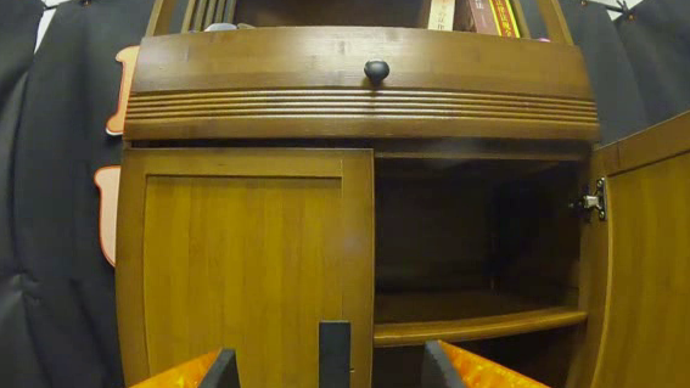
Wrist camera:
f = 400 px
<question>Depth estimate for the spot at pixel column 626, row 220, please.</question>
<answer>~33.2 cm</answer>
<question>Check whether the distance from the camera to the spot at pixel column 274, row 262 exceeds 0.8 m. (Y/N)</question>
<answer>N</answer>
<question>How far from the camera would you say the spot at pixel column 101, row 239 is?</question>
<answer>~82.2 cm</answer>
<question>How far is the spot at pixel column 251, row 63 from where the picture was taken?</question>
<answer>~40.4 cm</answer>
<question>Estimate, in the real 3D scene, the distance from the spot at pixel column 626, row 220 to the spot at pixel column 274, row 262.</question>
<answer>~37.2 cm</answer>
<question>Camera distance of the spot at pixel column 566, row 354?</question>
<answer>~41.1 cm</answer>
